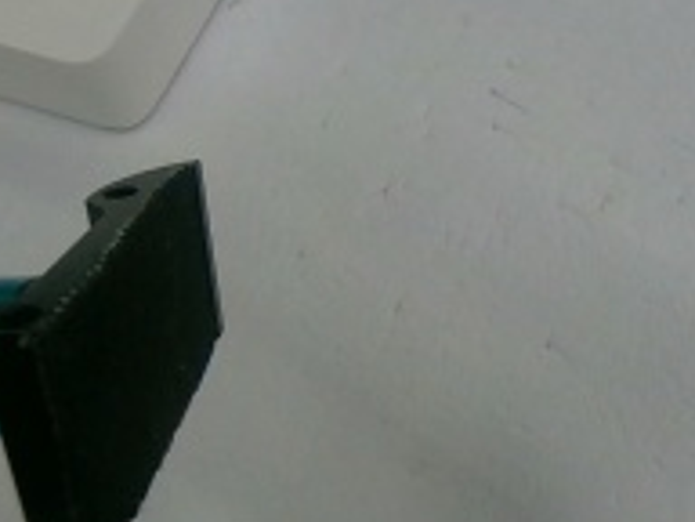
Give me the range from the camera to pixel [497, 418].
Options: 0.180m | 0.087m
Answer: 0.180m
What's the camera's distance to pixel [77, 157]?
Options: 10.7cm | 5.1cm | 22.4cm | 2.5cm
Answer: 22.4cm
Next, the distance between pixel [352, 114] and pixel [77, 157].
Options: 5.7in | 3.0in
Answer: 3.0in
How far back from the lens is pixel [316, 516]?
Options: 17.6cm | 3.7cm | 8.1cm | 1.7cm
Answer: 17.6cm
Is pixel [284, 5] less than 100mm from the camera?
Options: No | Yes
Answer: No
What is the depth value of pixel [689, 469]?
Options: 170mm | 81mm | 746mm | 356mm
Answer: 170mm
